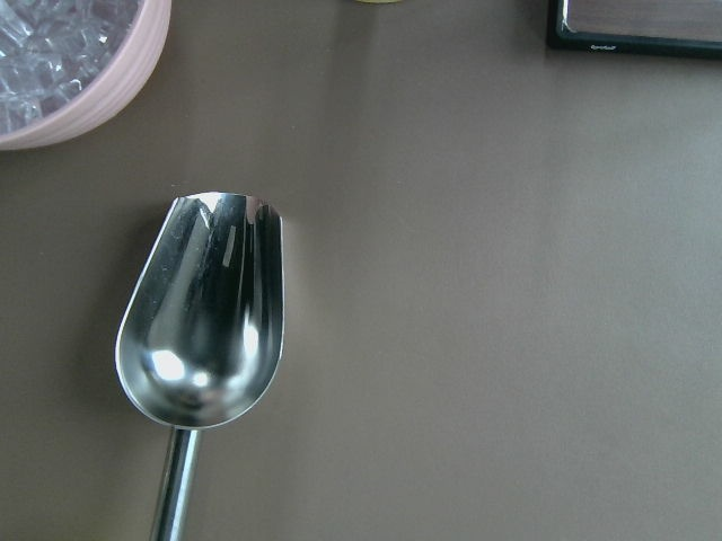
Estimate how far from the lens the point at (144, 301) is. That's 318mm.
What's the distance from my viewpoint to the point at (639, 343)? Maybe 344mm.
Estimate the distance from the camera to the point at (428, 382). The camera is 345mm from the point at (428, 382).
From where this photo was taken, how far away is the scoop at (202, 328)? Estimated at 327mm.
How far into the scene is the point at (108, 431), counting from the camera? 347mm.
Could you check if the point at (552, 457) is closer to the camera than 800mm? yes
